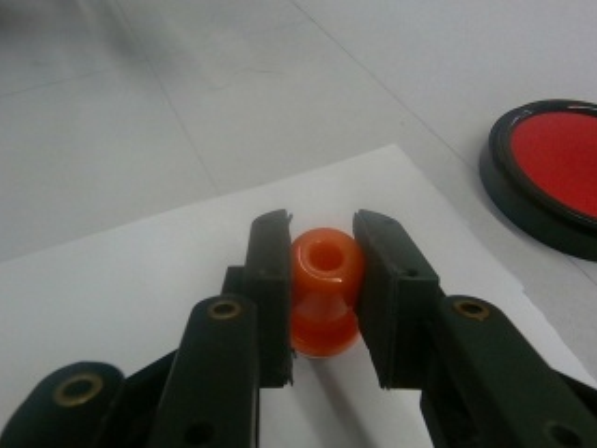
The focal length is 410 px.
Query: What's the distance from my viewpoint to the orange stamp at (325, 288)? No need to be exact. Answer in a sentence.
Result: The camera is 8 centimetres from the orange stamp at (325, 288).
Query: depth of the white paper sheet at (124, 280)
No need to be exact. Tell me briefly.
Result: 12 centimetres.
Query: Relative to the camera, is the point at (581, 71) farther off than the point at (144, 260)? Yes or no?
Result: Yes
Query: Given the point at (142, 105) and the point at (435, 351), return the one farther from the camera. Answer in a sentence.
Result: The point at (142, 105) is deeper.
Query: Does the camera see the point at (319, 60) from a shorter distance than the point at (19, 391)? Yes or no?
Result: No
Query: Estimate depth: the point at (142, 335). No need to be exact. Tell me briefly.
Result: Maybe 11 centimetres.
